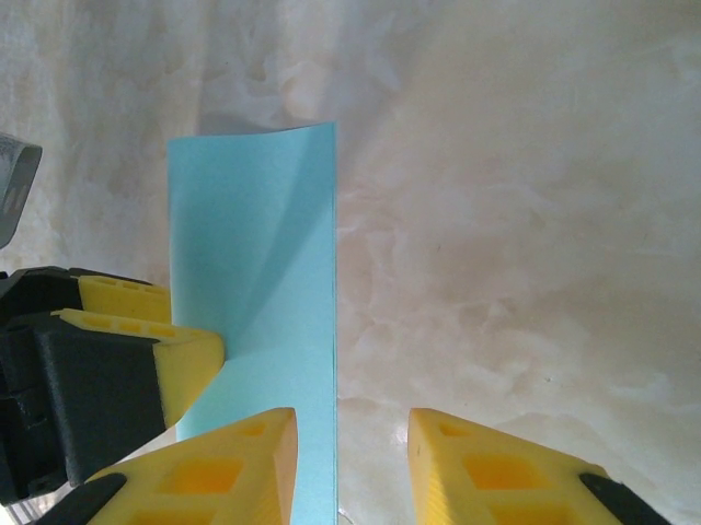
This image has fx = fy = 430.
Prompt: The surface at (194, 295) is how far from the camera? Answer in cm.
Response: About 21.5 cm

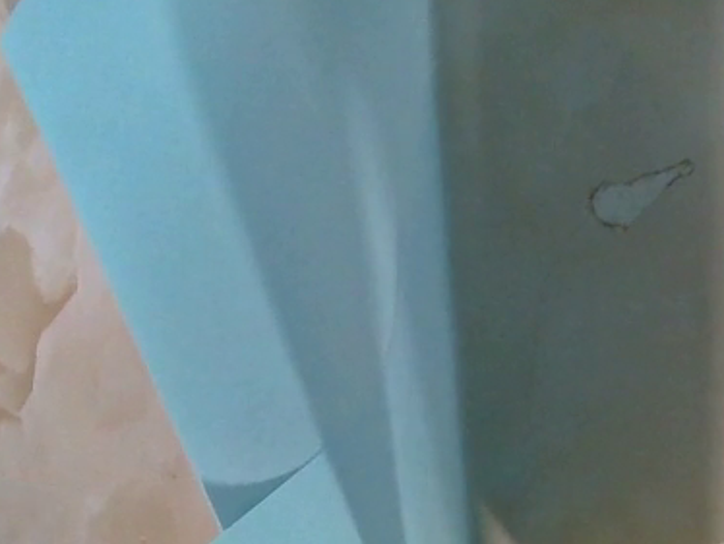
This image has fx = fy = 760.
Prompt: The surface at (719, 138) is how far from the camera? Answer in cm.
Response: About 8.1 cm

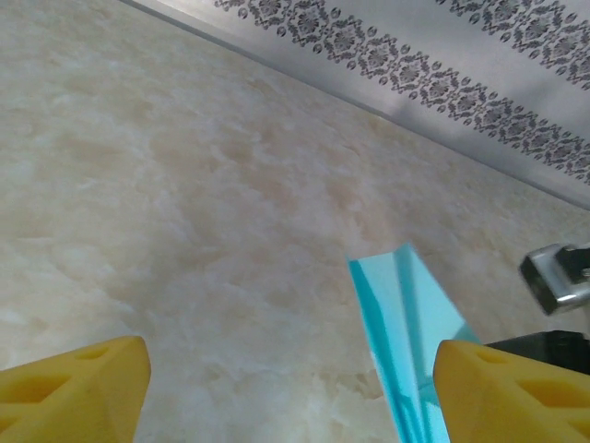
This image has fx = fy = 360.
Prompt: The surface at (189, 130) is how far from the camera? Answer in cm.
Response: About 39.9 cm

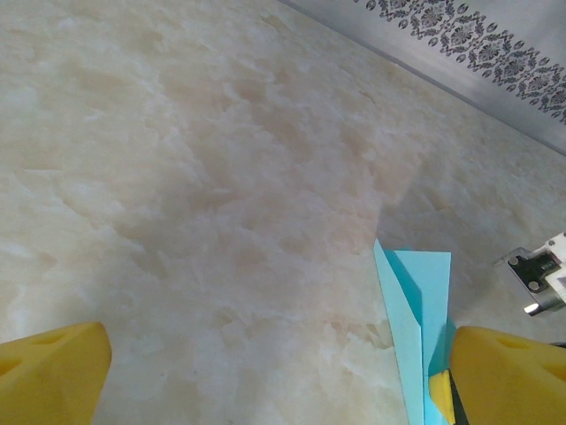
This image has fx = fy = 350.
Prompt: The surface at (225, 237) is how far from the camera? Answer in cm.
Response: About 28.1 cm

